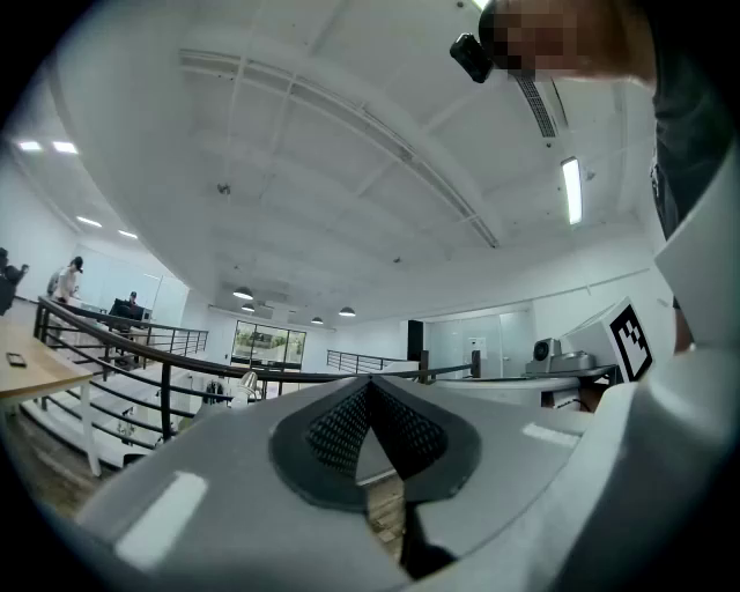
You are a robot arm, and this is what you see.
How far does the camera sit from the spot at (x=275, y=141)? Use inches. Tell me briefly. The distance from the camera to the spot at (x=275, y=141) is 70.1in.
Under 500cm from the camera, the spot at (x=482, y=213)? Yes
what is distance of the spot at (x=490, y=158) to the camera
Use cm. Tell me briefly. The camera is separated from the spot at (x=490, y=158) by 171.5cm.
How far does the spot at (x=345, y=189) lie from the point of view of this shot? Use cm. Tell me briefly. The spot at (x=345, y=189) is at a depth of 265.5cm.
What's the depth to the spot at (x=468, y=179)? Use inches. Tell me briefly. The spot at (x=468, y=179) sits 80.1in from the camera.
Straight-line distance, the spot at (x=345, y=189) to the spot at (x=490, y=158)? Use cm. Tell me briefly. The distance from the spot at (x=345, y=189) to the spot at (x=490, y=158) is 224.0cm.
